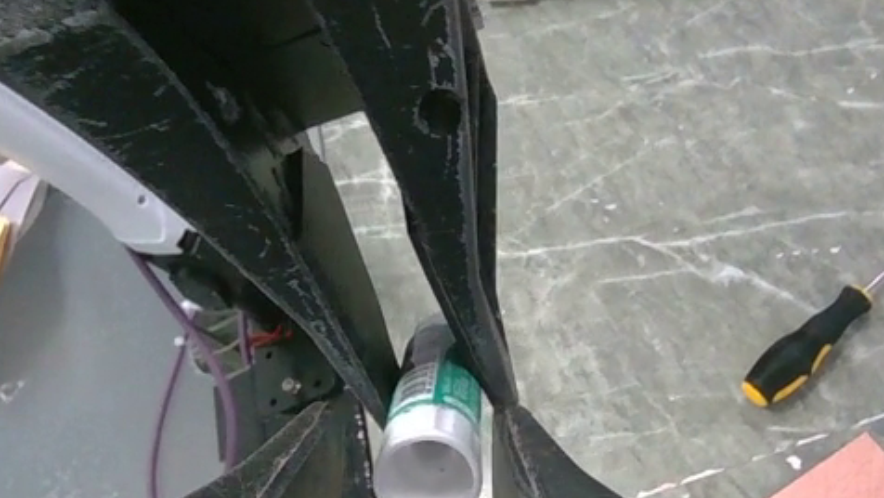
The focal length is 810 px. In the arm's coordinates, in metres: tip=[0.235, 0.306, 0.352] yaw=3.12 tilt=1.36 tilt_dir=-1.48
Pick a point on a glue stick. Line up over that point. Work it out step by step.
Glue stick: at (431, 454)
Spot straight below the gripper: (418, 422)
Offset right in the image ≈ 0.003 m
Offset up in the image ≈ -0.007 m
Image right, in the arm's axes = (cos(yaw), sin(yaw)) = (cos(3.12), sin(3.12)) = (-1.000, 0.022)
Image up, in the arm's axes = (-sin(yaw), cos(yaw)) = (-0.022, -1.000)
Move = offset right × image right + offset up × image up = 0.003 × (-1.000, 0.022) + (-0.007) × (-0.022, -1.000) = (-0.003, 0.007) m
Goal = tip + move = (0.235, 0.306) + (-0.003, 0.007) = (0.232, 0.313) m
Length of the move = √((-0.003)² + 0.007²) = 0.008 m
Lined up before moving (within 0.02 m)? 0.008 < 0.02, so yes
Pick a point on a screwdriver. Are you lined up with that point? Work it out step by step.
Screwdriver: at (786, 366)
Spot straight below the gripper: (418, 422)
Offset right in the image ≈ 0.053 m
Offset up in the image ≈ 0.124 m
Image right, in the arm's axes = (cos(yaw), sin(yaw)) = (cos(3.12), sin(3.12)) = (-1.000, 0.022)
Image up, in the arm's axes = (-sin(yaw), cos(yaw)) = (-0.022, -1.000)
Move = offset right × image right + offset up × image up = 0.053 × (-1.000, 0.022) + 0.124 × (-0.022, -1.000) = (-0.056, -0.123) m
Goal = tip + move = (0.235, 0.306) + (-0.056, -0.123) = (0.179, 0.183) m
Length of the move = √((-0.056)² + (-0.123)²) = 0.135 m
Lined up (within 0.02 m)? 0.135 ≥ 0.02, so no
